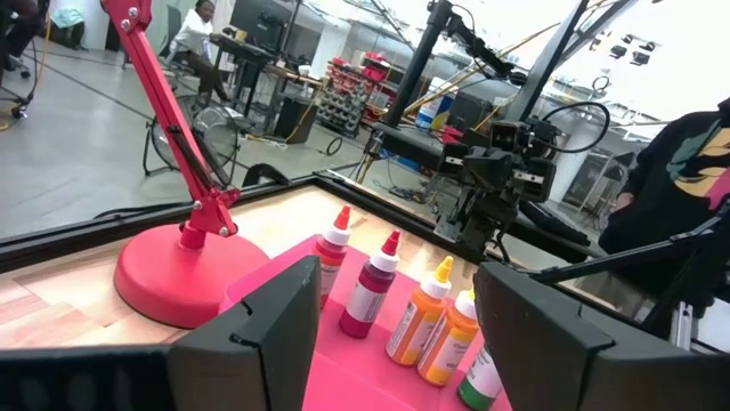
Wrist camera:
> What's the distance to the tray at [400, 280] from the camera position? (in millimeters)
425 millimeters, roughly.
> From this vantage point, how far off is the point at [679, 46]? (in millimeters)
I'd estimate 2776 millimeters.
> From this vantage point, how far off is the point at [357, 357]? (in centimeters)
About 37.4 centimeters from the camera.
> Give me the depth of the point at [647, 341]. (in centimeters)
The depth is 6.2 centimeters.
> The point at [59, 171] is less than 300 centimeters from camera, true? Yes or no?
yes
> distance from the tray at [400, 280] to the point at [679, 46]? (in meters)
~3.561 meters
